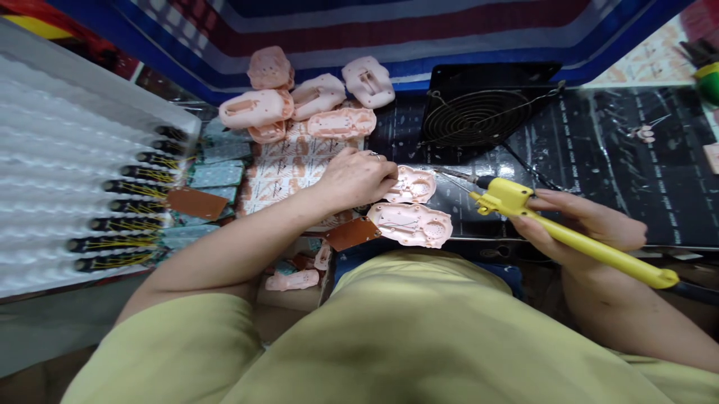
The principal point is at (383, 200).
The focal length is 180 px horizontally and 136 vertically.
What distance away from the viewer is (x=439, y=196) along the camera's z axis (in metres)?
0.268

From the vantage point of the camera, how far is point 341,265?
43.8 cm

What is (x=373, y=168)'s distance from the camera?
0.189 m

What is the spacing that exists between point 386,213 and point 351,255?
233 mm

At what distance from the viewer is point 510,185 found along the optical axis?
0.173m

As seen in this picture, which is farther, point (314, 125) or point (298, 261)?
point (298, 261)

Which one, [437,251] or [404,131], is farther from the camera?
[437,251]

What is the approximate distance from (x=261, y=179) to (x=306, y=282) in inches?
20.83

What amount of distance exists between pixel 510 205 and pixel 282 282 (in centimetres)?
77.0

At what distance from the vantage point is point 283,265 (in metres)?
0.674

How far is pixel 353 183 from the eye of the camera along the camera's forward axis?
0.184 metres

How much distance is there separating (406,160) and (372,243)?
0.848 ft

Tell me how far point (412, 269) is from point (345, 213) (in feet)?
0.508

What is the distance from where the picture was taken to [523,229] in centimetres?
16.2

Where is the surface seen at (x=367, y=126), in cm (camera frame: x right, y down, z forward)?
(-2.6, -16.1, 29.0)

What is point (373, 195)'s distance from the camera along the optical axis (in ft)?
0.671

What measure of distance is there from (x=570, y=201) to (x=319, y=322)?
0.261 metres

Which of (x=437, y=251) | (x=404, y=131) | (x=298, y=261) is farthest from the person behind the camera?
(x=298, y=261)

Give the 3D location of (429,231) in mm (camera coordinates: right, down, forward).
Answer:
(65, 57, 252)

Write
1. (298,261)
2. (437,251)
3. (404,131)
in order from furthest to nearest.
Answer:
(298,261)
(437,251)
(404,131)

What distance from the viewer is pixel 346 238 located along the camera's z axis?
26.1 centimetres

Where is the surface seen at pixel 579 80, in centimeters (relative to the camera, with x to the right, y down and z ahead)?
(27.7, -22.6, 25.4)
